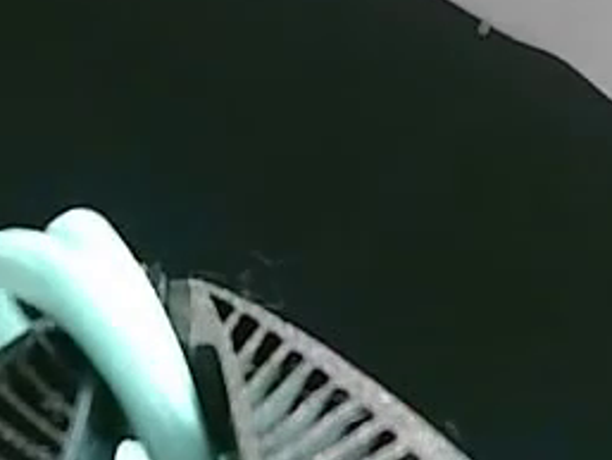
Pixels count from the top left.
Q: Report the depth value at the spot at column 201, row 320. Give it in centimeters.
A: approximately 12.7 cm
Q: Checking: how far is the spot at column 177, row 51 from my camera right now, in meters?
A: approximately 0.588 m
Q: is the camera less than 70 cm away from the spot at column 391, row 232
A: yes
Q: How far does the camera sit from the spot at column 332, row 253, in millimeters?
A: approximately 501 mm
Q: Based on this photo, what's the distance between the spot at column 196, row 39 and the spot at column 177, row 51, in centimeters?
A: approximately 1.5 cm
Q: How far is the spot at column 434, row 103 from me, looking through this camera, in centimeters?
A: approximately 57.3 cm
